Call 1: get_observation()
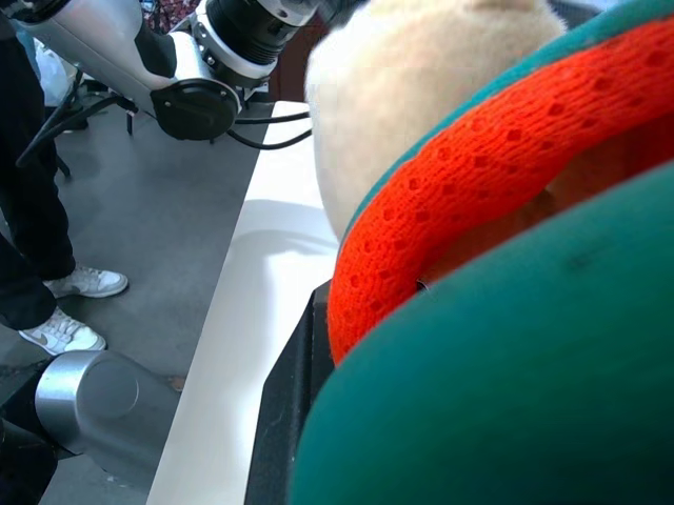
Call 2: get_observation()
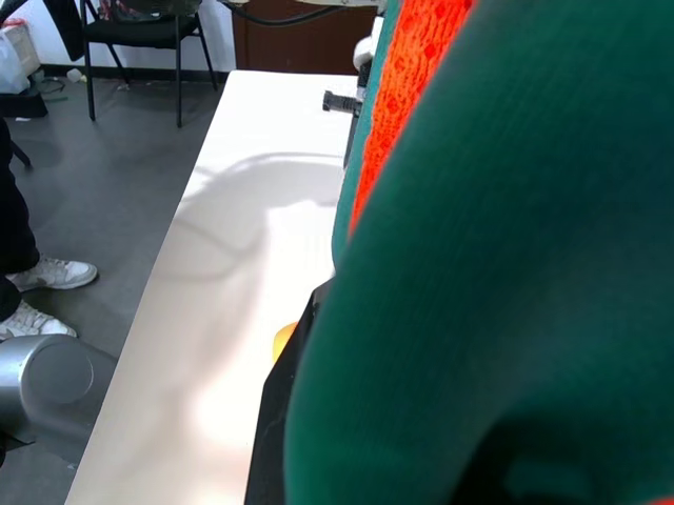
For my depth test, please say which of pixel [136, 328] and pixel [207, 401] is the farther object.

pixel [136, 328]

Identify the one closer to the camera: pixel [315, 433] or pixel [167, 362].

pixel [315, 433]

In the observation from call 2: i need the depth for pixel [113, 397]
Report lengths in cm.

28.0

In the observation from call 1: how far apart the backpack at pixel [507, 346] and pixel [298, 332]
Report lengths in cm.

3.6

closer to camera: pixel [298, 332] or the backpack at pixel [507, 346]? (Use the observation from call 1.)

backpack at pixel [507, 346]

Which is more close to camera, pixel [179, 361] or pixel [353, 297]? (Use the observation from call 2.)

pixel [353, 297]

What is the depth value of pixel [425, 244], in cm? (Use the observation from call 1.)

6.0

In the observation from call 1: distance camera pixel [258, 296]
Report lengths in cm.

37.2

